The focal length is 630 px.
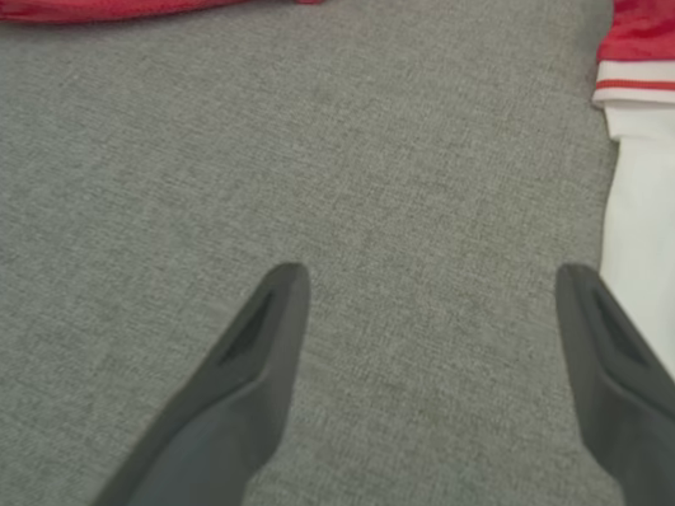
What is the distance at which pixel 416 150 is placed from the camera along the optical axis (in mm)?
198

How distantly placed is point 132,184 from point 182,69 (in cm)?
5.3

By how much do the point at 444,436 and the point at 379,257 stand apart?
0.053 m

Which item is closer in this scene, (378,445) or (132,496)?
(132,496)

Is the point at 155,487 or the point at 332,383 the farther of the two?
the point at 332,383

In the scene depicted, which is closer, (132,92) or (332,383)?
(332,383)

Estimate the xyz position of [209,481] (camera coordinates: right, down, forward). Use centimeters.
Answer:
(-1.5, 2.7, 7.4)

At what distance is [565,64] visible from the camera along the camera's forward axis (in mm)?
226

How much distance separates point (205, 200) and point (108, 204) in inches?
1.08

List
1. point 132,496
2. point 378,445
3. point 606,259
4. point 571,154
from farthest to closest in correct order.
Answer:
point 571,154 → point 606,259 → point 378,445 → point 132,496

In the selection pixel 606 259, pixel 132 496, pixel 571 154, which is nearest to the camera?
pixel 132 496

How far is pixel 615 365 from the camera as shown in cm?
7.7

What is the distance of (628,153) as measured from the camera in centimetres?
19.0

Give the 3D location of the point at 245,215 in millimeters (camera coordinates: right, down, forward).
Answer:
(-26, -11, 184)

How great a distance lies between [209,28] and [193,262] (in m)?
0.105

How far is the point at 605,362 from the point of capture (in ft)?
0.255

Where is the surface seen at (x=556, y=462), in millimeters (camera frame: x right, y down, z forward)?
(52, 50, 144)

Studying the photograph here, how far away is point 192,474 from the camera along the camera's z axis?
0.239 ft

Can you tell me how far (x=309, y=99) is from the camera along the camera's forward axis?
8.35 inches

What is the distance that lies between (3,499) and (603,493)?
0.141 metres

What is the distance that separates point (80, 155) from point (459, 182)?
0.382 ft

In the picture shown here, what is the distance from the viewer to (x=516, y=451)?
0.477 ft

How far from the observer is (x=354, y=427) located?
0.496 ft
